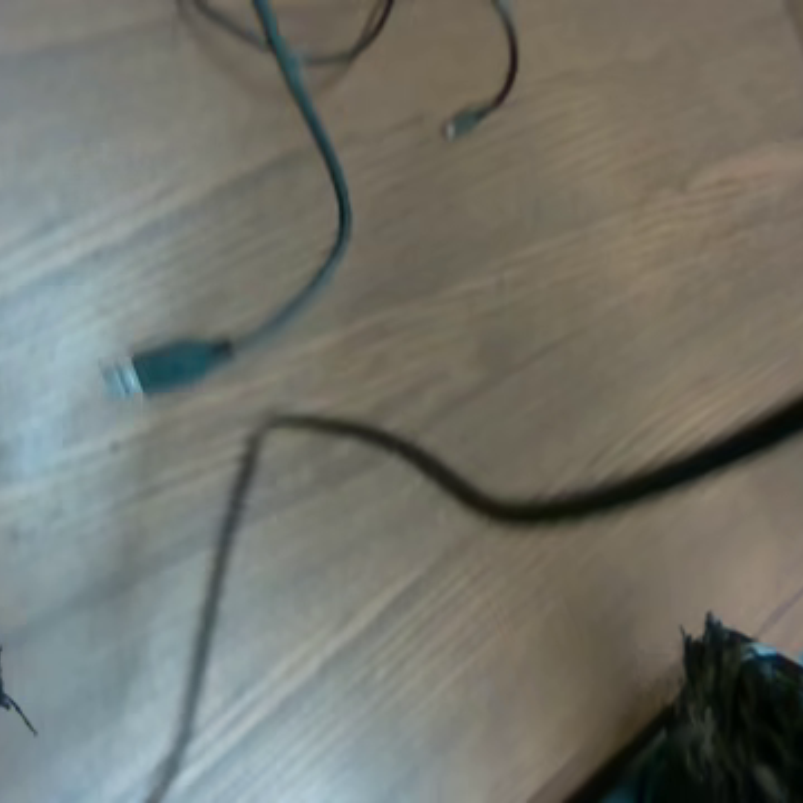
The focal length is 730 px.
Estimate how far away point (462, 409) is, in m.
0.508
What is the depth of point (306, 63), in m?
0.482
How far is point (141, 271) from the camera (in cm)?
41.7
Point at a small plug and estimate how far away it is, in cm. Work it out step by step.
Position in the image: (172, 366)
Opposite edges: (108, 384), (233, 350)
Span in the image = √((233 − 108)² + (384 − 350)²) = 130 px
Physical span ≈ 7.5 cm
Distance from the camera = focal length × physical span ÷ span in the image = 730 × 7.5 ÷ 130 = 42.1 cm
